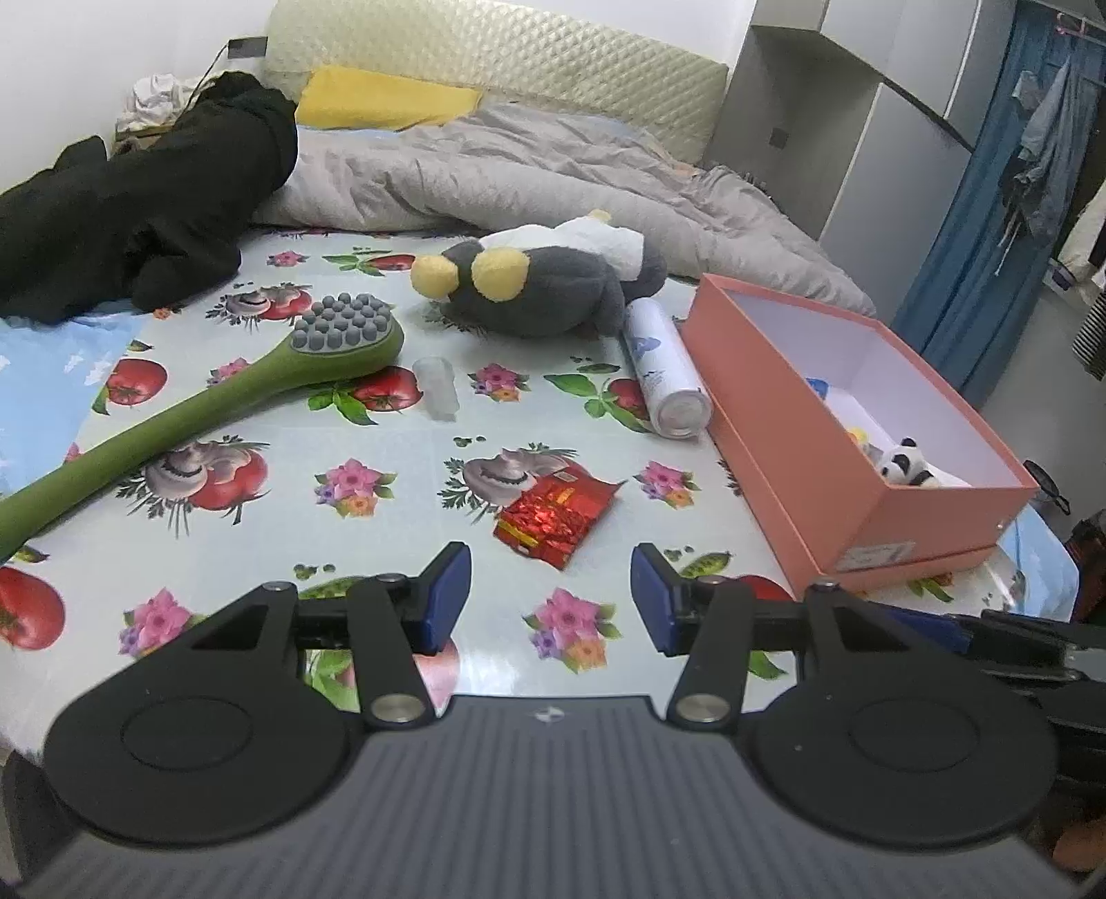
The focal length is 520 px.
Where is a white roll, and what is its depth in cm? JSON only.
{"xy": [674, 391], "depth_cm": 45.8}
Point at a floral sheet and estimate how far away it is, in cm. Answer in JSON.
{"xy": [332, 485], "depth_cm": 34.6}
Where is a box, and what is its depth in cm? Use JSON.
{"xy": [827, 513], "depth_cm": 33.6}
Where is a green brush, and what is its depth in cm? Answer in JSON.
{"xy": [347, 338], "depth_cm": 41.8}
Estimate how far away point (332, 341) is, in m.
0.412
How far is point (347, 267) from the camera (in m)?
0.593
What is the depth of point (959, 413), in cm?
47.3
